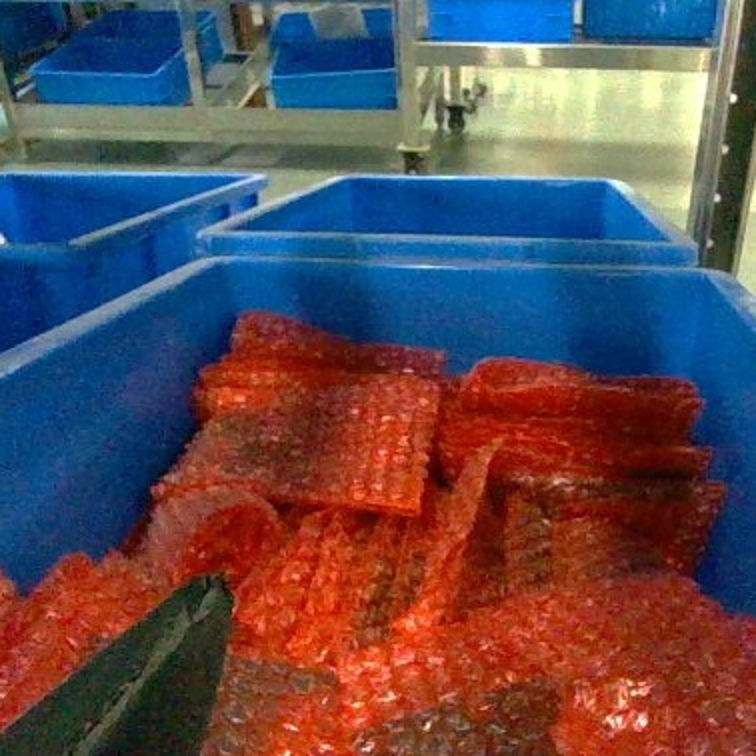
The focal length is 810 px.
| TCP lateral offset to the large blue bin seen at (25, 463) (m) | left by 0.20 |
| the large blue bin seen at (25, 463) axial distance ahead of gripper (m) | 0.20 |
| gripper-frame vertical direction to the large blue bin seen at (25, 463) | down |
